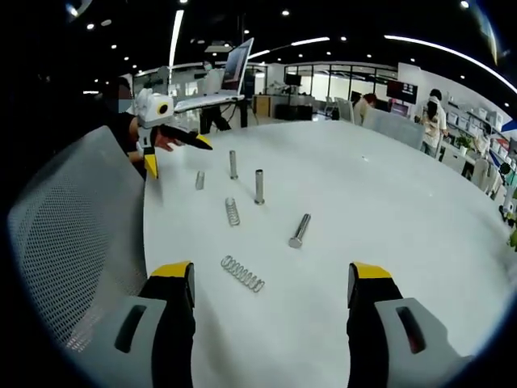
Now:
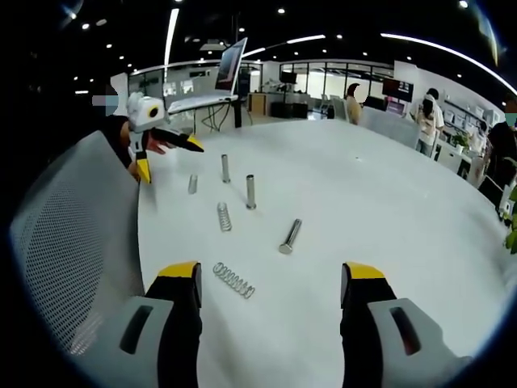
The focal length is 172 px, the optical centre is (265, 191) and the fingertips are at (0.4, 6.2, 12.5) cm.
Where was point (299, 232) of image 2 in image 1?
[308, 226]
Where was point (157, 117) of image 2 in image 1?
[166, 114]
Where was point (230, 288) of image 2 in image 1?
[239, 282]
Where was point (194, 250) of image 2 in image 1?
[201, 245]
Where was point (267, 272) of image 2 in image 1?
[277, 265]
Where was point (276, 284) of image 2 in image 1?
[286, 278]
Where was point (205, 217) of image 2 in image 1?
[213, 212]
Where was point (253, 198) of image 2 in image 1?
[261, 193]
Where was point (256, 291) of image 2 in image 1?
[265, 285]
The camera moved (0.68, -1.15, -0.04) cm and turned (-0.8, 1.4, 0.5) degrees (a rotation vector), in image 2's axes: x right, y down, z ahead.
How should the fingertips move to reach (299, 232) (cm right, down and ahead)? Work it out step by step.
In image 1: (308, 226)
Lens distortion: small
With the camera's turn undone = (308, 226) rotated by (0.8, -1.4, -0.5) degrees = (304, 223)
Shift in y = 223 - 232 = -9 px, too small to triangulate
Estimated depth ≈ 23.3 cm
Right of the camera ≈ 4.8 cm
Down from the camera ≈ 5.7 cm
From the fingertips = (right, down, depth) - fingertips = (4.8, 5.7, 23.3) - (0.4, 6.2, 12.5) = (4.4, -0.5, 10.8) cm
If I closed now, would that point be between the fingertips? no
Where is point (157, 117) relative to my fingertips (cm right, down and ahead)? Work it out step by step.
In image 1: (166, 114)
Lens distortion: too large to triangulate
Estimated depth ≈ 21.2 cm
Right of the camera ≈ -16.9 cm
Down from the camera ≈ -11.5 cm
From the fingertips = (right, down, depth) - fingertips = (-16.9, -11.5, 21.2) - (0.4, 6.2, 12.5) = (-17.3, -17.7, 8.7) cm
If I closed now, would that point be between the fingertips? no
